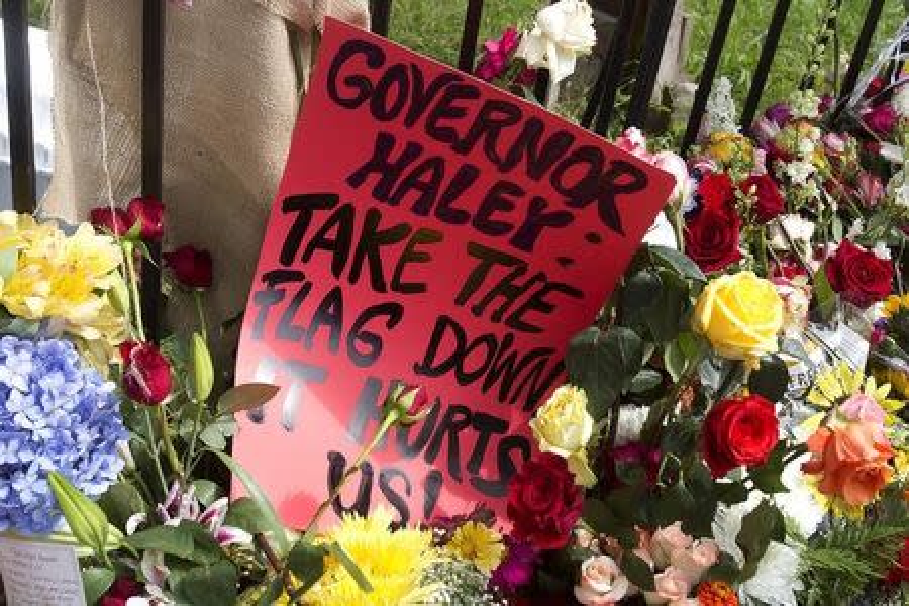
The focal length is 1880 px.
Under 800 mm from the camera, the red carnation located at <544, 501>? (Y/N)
N
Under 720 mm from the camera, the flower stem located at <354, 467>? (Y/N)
N
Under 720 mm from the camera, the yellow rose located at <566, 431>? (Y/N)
N
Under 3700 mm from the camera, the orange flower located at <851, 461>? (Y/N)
Y
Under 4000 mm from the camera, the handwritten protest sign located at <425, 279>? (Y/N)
Y
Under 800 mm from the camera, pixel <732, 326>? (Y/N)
N
